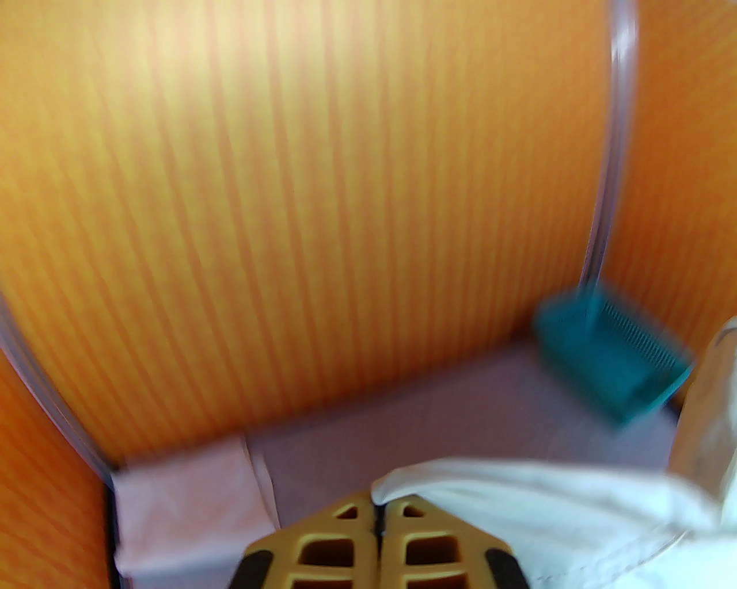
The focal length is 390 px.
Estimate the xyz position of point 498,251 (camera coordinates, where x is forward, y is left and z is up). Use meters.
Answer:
(0.717, -0.250, 0.107)

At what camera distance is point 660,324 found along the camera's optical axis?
2.217 feet

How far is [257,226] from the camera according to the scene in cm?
51.6

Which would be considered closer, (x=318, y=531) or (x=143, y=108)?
(x=318, y=531)

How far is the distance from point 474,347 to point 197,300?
0.594 meters

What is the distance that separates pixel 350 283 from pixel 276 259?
0.133 metres

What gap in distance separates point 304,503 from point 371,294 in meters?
0.371

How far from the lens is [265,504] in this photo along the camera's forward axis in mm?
560

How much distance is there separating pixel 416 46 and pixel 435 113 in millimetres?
110

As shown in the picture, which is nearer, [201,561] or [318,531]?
[318,531]

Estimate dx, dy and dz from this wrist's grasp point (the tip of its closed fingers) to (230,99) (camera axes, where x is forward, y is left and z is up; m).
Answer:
(0.316, 0.170, 0.306)

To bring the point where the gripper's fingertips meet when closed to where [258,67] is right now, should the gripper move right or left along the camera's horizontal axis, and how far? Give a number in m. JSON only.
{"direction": "left", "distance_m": 0.135}

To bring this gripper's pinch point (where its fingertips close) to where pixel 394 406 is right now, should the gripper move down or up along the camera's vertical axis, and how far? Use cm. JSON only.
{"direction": "down", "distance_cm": 14.5}

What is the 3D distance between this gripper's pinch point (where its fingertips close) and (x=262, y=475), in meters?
0.597

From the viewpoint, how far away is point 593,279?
0.864 m

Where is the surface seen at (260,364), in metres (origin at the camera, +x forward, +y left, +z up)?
(0.646, 0.189, -0.101)

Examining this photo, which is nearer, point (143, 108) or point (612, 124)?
point (143, 108)

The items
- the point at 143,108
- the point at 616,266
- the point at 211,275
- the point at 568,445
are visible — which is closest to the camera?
the point at 143,108

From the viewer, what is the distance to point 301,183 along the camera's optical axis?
508mm

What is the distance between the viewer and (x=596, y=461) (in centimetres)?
56.8

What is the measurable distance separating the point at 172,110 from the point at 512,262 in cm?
66.9

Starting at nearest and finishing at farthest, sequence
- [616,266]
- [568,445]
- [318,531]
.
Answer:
[318,531]
[568,445]
[616,266]

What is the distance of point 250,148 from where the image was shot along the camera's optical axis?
45.3 cm

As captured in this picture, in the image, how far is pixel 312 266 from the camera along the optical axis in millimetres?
583

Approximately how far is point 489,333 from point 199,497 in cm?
69.2

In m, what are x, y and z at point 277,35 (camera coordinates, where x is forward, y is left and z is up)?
(0.381, 0.116, 0.341)

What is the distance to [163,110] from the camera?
378 mm
